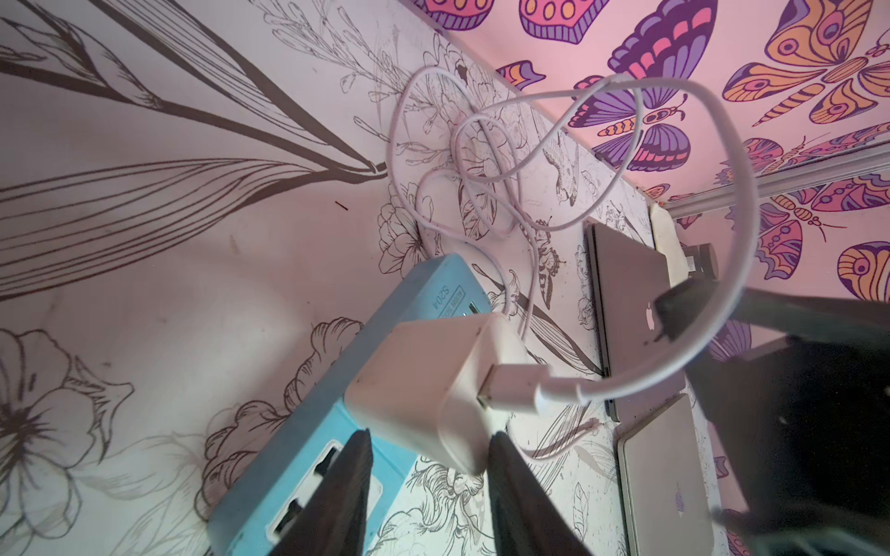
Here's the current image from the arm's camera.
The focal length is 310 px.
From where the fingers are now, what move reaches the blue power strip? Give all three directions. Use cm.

right: 0.5 centimeters, then up: 0.3 centimeters, then forward: 8.6 centimeters

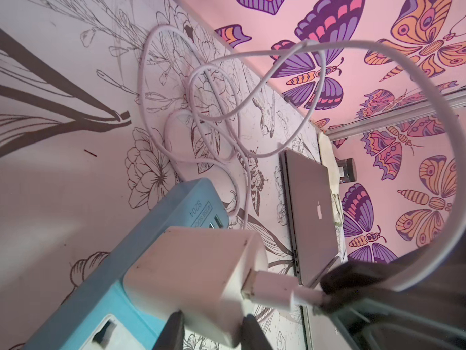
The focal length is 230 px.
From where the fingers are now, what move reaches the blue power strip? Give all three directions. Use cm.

left: 1.5 centimeters, then up: 1.2 centimeters, then forward: 7.6 centimeters

